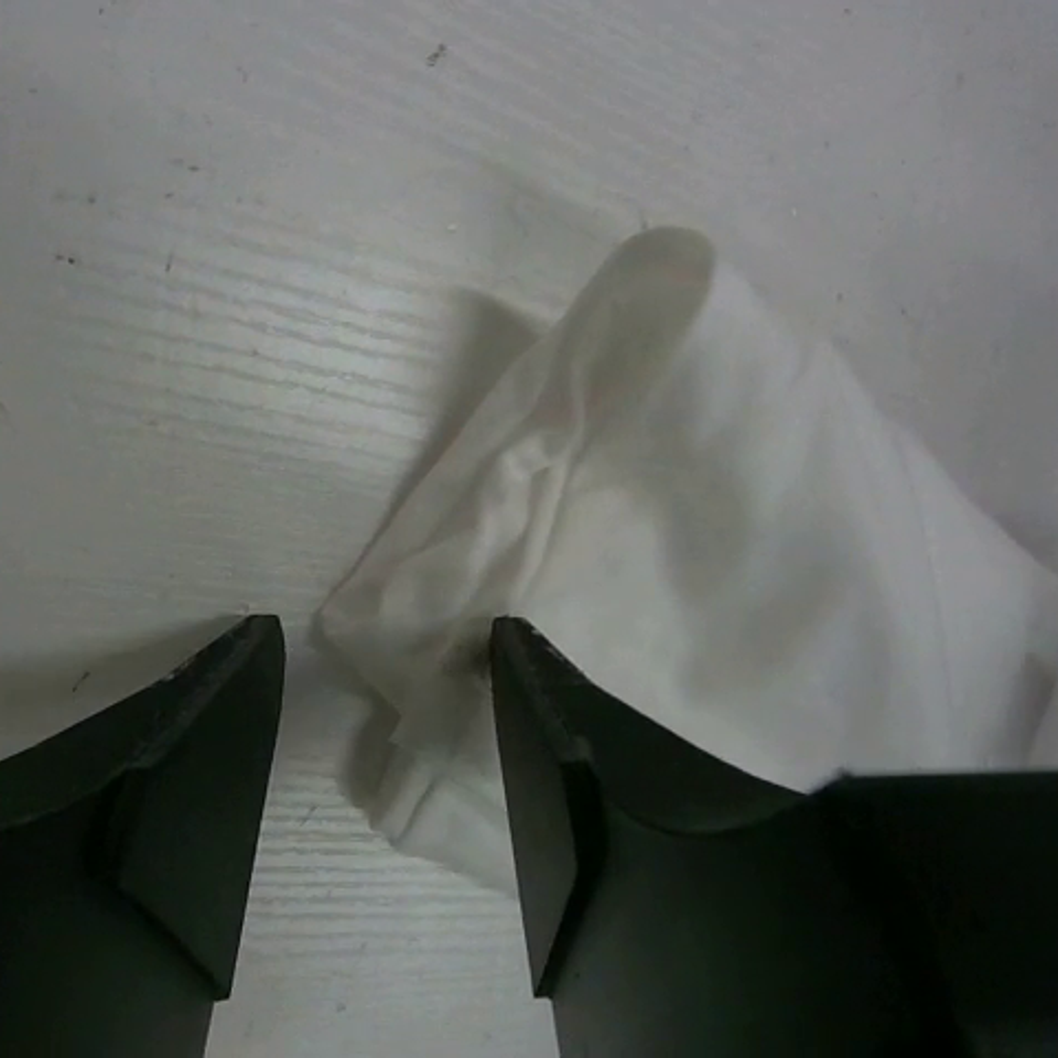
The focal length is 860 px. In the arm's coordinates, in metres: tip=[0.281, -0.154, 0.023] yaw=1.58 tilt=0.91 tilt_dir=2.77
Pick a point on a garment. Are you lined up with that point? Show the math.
Garment: pixel (677, 486)
Going straight down, the gripper lands at: (375, 634)
Offset right in the picture ~ 0.045 m
Offset up in the picture ~ 0.027 m
Picture right, in the arm's axes = (cos(yaw), sin(yaw)) = (cos(1.58), sin(1.58)) = (-0.009, 1.000)
Picture up, in the arm's axes = (-sin(yaw), cos(yaw)) = (-1.000, -0.009)
Move = offset right * picture right + offset up * picture up = 0.045 * (-0.009, 1.000) + 0.027 * (-1.000, -0.009) = (-0.027, 0.045) m
New position = tip + move = (0.281, -0.154) + (-0.027, 0.045) = (0.254, -0.109) m
Distance to move = sqrt((-0.027)**2 + 0.045**2) = 0.052 m
Lined up (within 0.02 m)? 0.052 >= 0.02, so no
